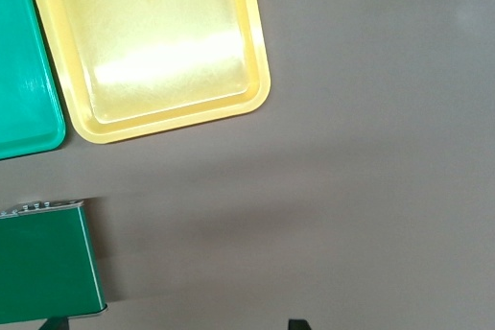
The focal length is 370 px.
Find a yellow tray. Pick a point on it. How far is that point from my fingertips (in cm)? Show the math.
Where the fingertips would meet: at (182, 328), depth ≈ 16.4 cm
Yellow tray: at (152, 49), depth ≈ 48.9 cm
Ahead = object depth - fingertip depth = 48.9 - 16.4 = 32.5 cm
Right of the fingertips ≈ -6.2 cm
Down from the fingertips ≈ -25.0 cm
Straight-line distance = √(ahead² + right² + down²) = √(32.5² + (-6.2)² + (-25.0)²) = 41.5 cm
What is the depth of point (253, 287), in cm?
56.9
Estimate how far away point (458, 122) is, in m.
0.506
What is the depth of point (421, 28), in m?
0.478
